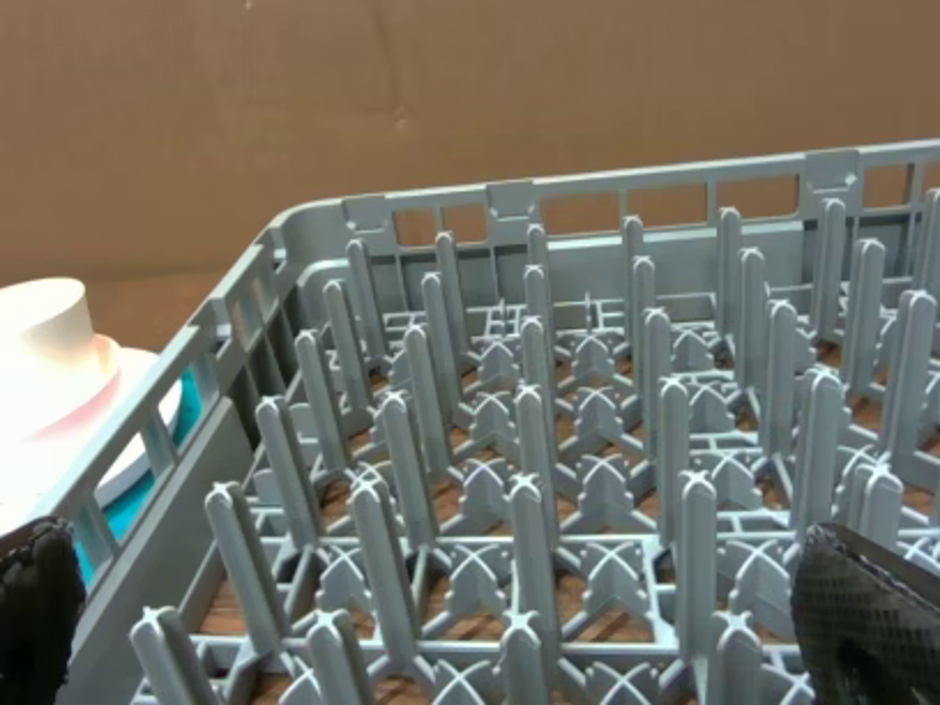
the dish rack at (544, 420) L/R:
right
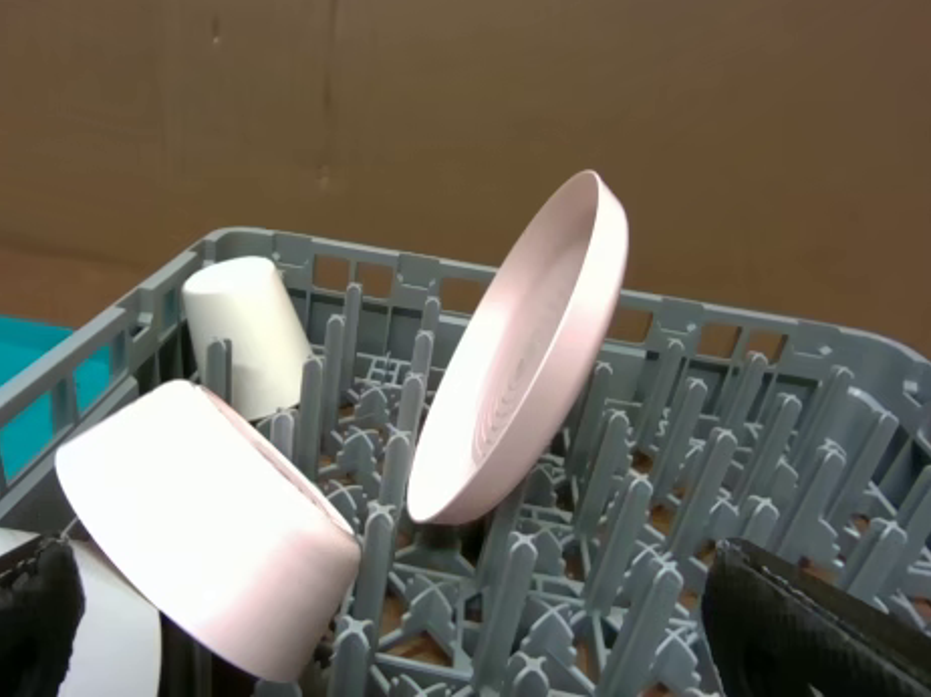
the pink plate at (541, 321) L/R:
right
